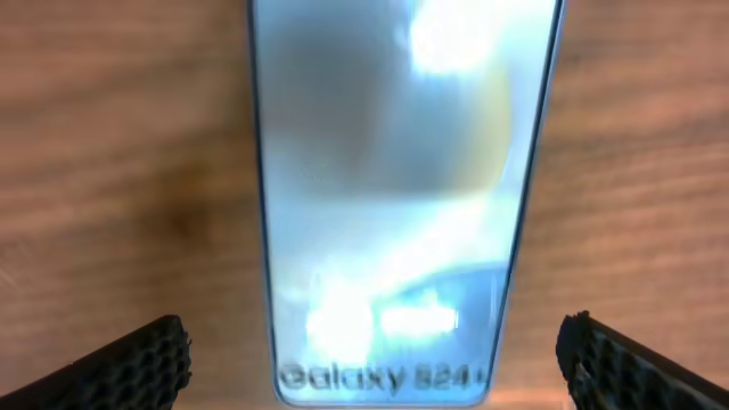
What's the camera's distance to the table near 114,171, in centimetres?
About 10.5 cm from the camera.

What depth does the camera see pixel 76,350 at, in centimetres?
It's roughly 12.6 cm from the lens.

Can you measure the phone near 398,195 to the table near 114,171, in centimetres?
Just about 8.1 cm.

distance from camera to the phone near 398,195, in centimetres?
About 9.9 cm from the camera.

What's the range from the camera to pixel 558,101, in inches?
4.1 in, roughly.

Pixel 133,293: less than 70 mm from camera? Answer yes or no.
no

